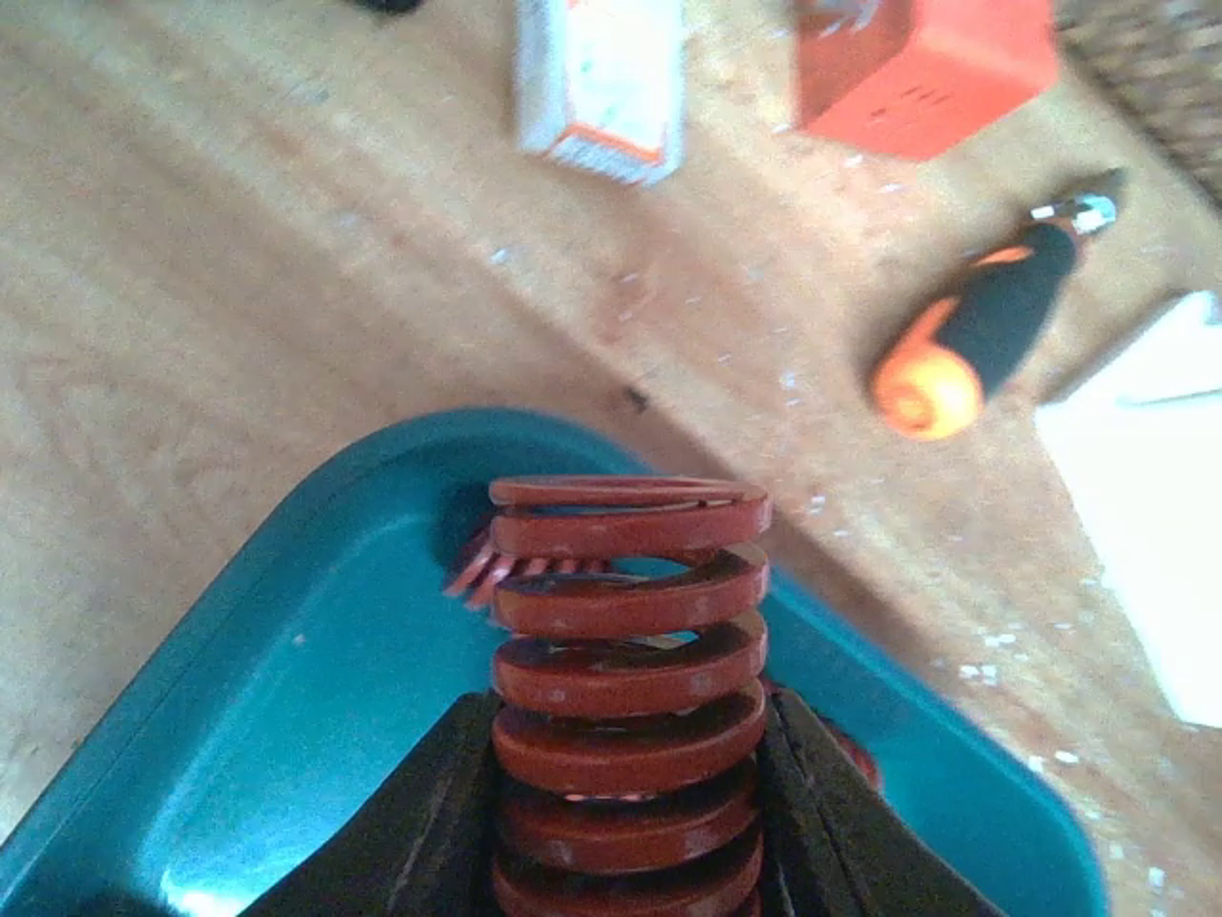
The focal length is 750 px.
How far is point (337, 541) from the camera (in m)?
0.185
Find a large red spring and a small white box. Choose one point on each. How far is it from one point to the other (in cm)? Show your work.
Large red spring: at (631, 660), depth ≈ 6.7 cm
Small white box: at (602, 77), depth ≈ 21.1 cm
Gap across the image ≈ 12.9 cm
Depth gap = 21.1 - 6.7 = 14.4 cm
Distance = √(gap across the image² + depth gap²) = √(12.9² + 14.4²) = 19.3 cm
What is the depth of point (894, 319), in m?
0.279
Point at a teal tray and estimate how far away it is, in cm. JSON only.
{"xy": [249, 669], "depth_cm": 17.6}
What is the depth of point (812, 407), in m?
0.259
